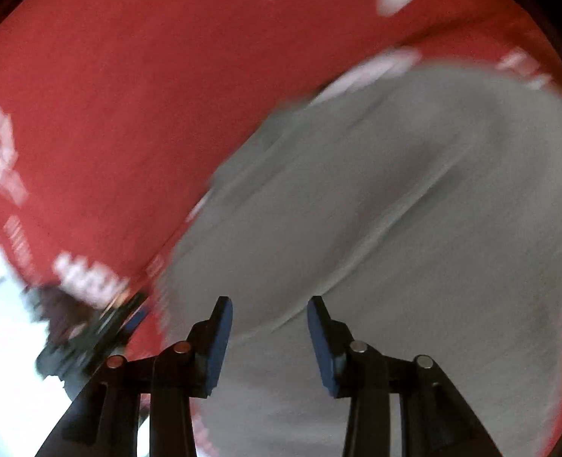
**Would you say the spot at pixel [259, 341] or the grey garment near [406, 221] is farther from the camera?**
Between the spot at pixel [259, 341] and the grey garment near [406, 221], the greater distance from the camera belongs to the spot at pixel [259, 341].

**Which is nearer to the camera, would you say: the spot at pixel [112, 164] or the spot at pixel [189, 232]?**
Of the spot at pixel [189, 232] and the spot at pixel [112, 164], the one nearer the lens is the spot at pixel [112, 164].

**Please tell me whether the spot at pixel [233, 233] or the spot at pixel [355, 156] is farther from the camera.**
As for the spot at pixel [233, 233] and the spot at pixel [355, 156], the farther away is the spot at pixel [233, 233].

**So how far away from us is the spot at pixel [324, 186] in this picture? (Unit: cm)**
The depth at the spot at pixel [324, 186] is 17.6 cm.

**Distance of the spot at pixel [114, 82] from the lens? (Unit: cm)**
In camera coordinates, the spot at pixel [114, 82] has a depth of 12.9 cm.

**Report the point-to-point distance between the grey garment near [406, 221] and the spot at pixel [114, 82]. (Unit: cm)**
Taking depth into account, the grey garment near [406, 221] and the spot at pixel [114, 82] are 24.6 cm apart.

